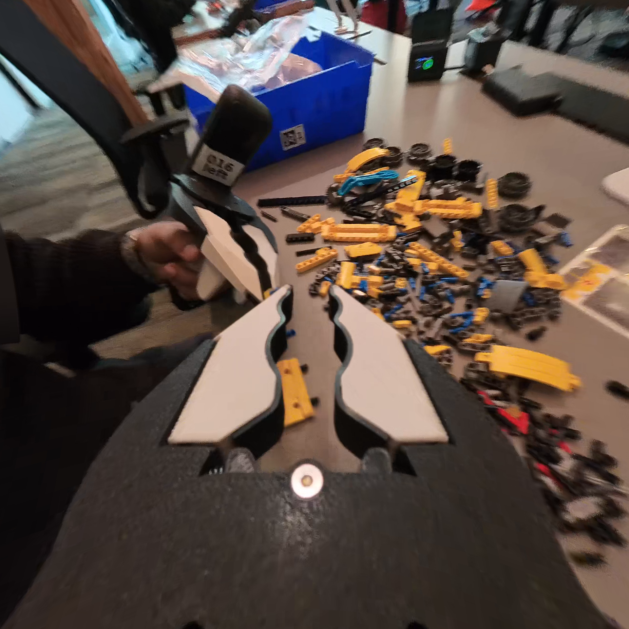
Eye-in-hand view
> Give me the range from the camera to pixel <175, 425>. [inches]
Around 2.6 in.
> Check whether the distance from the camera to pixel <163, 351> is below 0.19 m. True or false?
false
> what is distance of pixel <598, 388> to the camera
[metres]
Roughly 0.207 m.
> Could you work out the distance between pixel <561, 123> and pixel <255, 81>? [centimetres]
roughly 47.0 cm
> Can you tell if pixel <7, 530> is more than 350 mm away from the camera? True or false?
false
